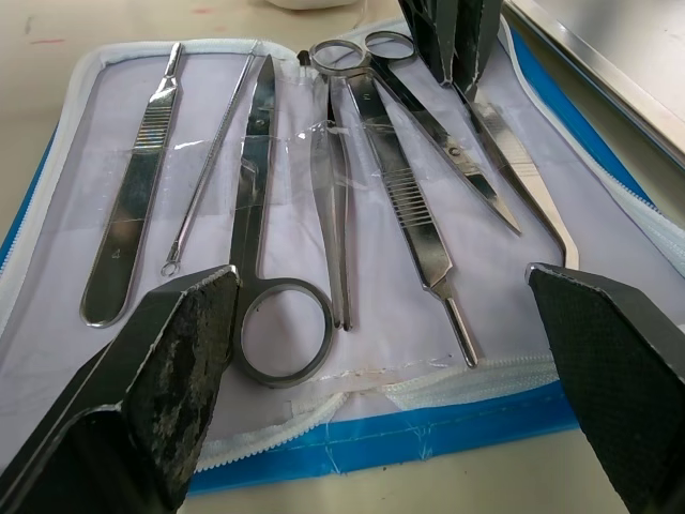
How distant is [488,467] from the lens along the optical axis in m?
0.08

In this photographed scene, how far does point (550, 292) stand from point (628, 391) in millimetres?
29

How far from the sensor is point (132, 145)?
0.468ft

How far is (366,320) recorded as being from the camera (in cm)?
10.1

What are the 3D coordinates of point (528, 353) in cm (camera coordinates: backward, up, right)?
(-9.4, -2.2, 4.2)

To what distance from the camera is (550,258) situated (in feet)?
0.36

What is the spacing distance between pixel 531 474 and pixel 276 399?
0.05 m

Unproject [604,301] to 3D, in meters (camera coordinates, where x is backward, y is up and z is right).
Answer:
(-0.071, -0.008, 0.044)

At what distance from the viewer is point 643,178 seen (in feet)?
0.41

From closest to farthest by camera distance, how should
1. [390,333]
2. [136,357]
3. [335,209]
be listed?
[136,357]
[390,333]
[335,209]

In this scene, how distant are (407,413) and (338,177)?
7.1cm

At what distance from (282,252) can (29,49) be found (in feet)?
0.59

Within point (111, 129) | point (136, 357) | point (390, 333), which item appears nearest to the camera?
point (136, 357)

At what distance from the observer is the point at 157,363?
0.199 ft

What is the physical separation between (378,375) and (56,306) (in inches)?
3.11

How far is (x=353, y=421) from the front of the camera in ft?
0.29

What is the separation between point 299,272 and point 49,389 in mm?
60

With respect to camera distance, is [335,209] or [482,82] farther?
[482,82]

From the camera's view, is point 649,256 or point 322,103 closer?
point 649,256

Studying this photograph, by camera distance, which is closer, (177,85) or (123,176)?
(123,176)

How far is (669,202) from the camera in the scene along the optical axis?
0.388 feet

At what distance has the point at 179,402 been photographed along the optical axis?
0.216 ft

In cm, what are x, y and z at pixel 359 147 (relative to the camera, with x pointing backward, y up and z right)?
(-13.8, 3.5, 0.6)
